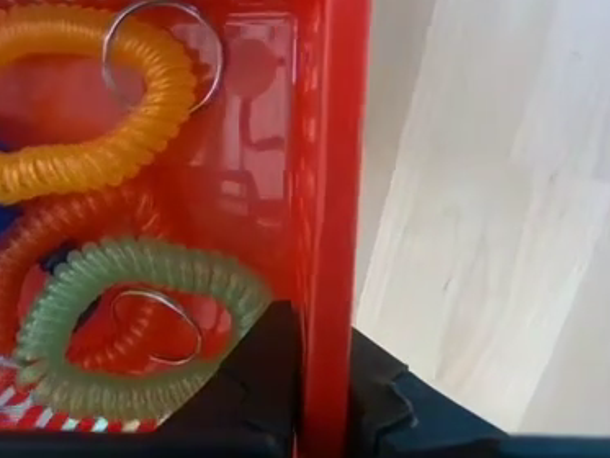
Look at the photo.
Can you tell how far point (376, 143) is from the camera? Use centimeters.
Approximately 25.1 centimeters.
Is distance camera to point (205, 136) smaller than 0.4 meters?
Yes.
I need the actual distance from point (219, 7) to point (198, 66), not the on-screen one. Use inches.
Close to 0.8 inches.
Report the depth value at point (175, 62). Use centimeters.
Maybe 16.8 centimeters.
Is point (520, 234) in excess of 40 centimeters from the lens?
No.
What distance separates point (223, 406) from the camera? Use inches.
The depth is 2.5 inches.
